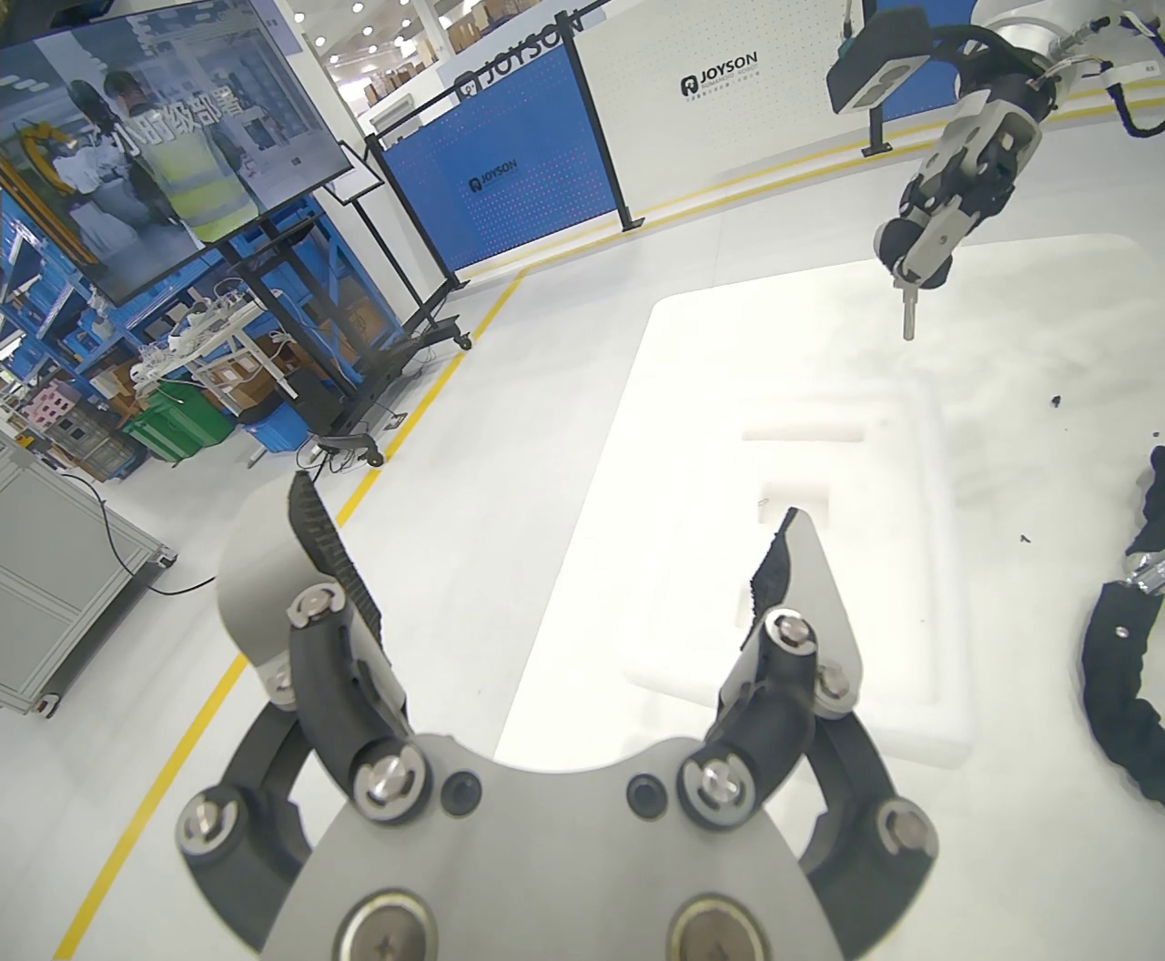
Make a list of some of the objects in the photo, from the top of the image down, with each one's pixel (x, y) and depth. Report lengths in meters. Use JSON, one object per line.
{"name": "blue partition panel", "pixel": [932, 86], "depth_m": 1.953}
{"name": "white partition panel", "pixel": [688, 94], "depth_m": 2.283}
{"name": "blue partition panel", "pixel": [518, 162], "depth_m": 2.793}
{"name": "cardboard box", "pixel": [367, 320], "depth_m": 2.891}
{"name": "cardboard box", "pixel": [227, 374], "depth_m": 2.488}
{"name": "cardboard box", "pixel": [248, 394], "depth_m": 2.574}
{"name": "green plastic bin", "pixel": [184, 405], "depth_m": 3.145}
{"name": "cardboard box", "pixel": [126, 409], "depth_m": 3.512}
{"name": "blue plastic bin", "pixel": [282, 429], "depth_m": 2.521}
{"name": "green plastic bin", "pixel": [155, 429], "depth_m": 3.337}
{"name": "white foam tray", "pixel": [866, 461], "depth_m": 0.337}

